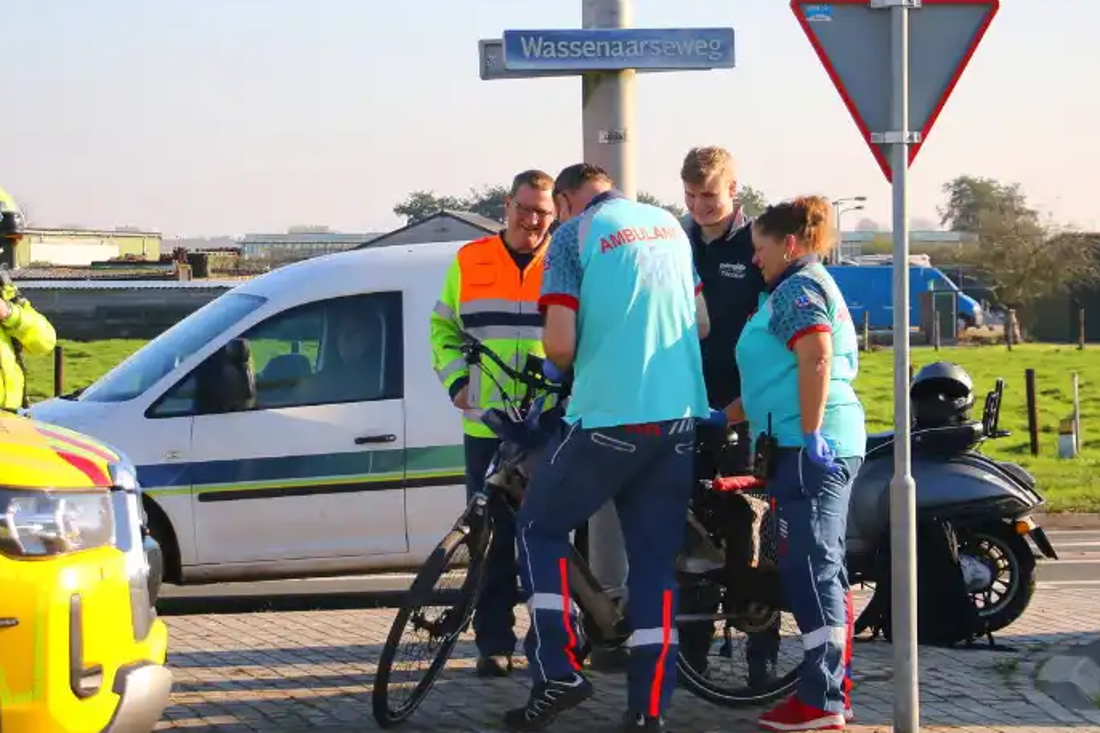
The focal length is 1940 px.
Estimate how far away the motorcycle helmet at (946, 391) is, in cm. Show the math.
Opposite edges: (942, 361), (942, 427)
Physical size ≈ 30.2 cm
Size in pixels = 427 − 361 = 66 px
Depth = focal length × physical size ÷ size in pixels = 1940 × 30.2 ÷ 66 = 887.7 cm
